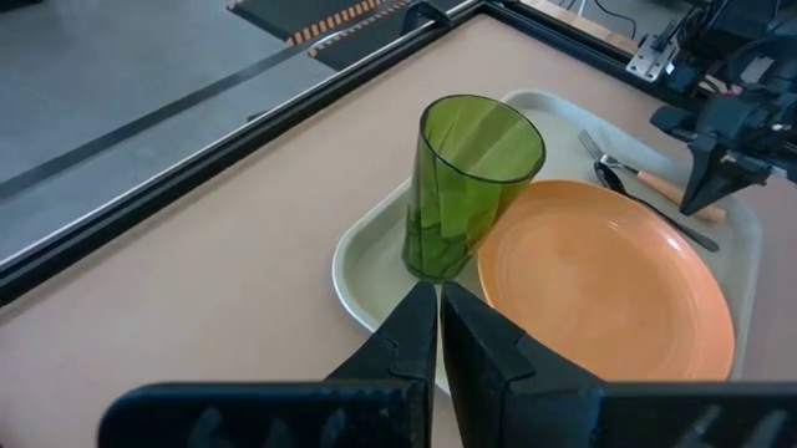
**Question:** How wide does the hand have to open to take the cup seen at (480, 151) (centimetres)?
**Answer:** about 8.0 centimetres

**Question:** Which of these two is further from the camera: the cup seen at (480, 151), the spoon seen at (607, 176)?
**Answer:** the spoon

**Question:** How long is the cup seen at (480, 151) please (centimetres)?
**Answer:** about 14.4 centimetres

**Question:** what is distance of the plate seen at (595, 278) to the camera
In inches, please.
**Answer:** about 17.0 inches

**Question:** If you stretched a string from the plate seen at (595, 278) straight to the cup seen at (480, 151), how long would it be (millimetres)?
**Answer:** about 206 millimetres

